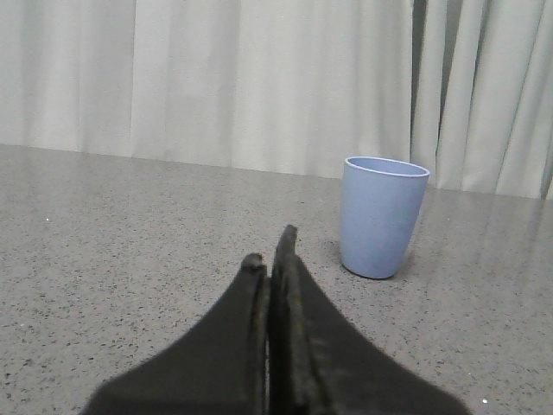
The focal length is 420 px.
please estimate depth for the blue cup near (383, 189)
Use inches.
Maybe 14.5 inches.
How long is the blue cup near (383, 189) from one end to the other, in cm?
About 12.2 centimeters.
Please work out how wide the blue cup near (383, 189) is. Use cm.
Approximately 6.6 centimeters.
